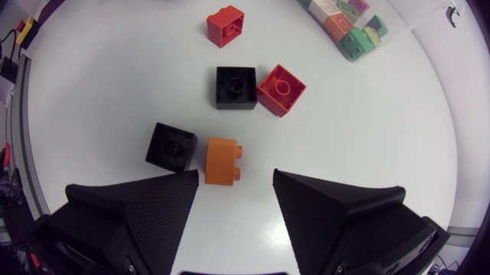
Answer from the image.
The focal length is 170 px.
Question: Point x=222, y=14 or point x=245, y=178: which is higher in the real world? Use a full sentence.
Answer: Of point x=222, y=14 and point x=245, y=178, point x=222, y=14 is higher.

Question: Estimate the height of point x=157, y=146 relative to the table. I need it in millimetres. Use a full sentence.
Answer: Relative to the table, the height of point x=157, y=146 is 19 millimetres.

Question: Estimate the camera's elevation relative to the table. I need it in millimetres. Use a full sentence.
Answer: The lens's height over the table is 146 millimetres.

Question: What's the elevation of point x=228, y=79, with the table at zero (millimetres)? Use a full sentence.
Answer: Measured up from the table, point x=228, y=79 is at 18 millimetres.

